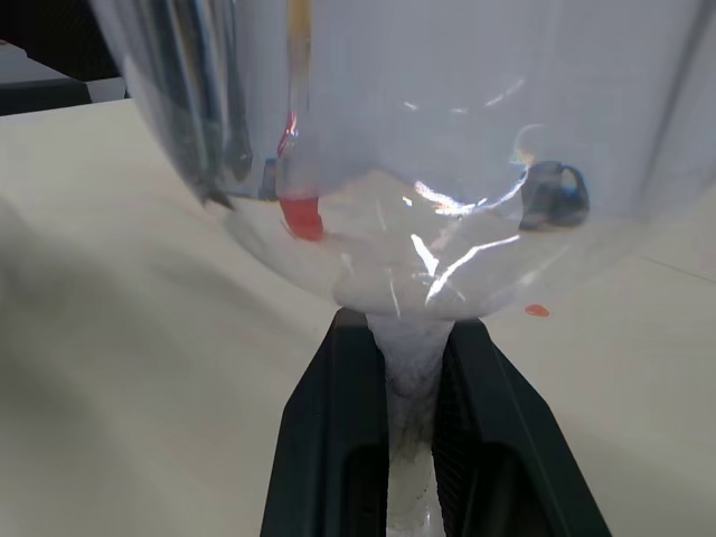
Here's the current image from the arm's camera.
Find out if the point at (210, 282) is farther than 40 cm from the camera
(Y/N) N.
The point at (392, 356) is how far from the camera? 6.9 cm.
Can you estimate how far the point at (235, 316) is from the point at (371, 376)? 16.1 cm.
